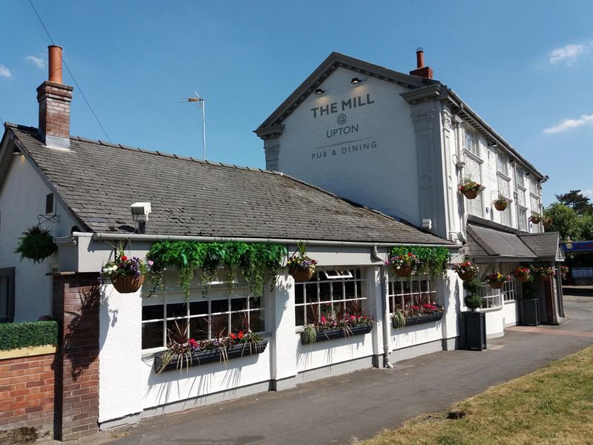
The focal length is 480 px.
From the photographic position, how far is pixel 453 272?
14664mm

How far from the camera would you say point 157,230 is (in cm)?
802

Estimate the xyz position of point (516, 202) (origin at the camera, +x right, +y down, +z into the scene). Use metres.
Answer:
(10.85, -0.97, 23.81)

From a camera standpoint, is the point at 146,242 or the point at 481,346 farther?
the point at 481,346

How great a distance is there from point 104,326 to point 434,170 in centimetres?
1110

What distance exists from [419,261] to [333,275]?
104 inches

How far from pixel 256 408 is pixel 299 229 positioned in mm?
3881

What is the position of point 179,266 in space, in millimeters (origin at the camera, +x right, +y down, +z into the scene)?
(-1877, 709, 7754)

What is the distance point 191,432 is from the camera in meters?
7.14

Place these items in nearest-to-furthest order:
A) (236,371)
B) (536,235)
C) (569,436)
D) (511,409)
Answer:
(569,436) < (511,409) < (236,371) < (536,235)

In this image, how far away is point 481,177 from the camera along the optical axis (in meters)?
18.9

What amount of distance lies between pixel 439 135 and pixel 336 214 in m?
4.62

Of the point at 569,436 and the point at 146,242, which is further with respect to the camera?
the point at 146,242

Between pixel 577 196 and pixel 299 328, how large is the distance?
75.8 meters

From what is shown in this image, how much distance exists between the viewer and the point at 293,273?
31.2 feet

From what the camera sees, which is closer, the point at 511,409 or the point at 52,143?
the point at 511,409

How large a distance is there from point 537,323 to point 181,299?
53.8 feet

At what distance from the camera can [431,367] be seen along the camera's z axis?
1181cm

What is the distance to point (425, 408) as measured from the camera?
27.2ft

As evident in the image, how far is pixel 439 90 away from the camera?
15016 mm

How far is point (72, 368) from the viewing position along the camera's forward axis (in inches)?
269

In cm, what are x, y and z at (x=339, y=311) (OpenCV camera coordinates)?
(100, 207, 1128)

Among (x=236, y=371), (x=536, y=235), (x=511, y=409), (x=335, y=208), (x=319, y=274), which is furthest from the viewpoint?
(x=536, y=235)
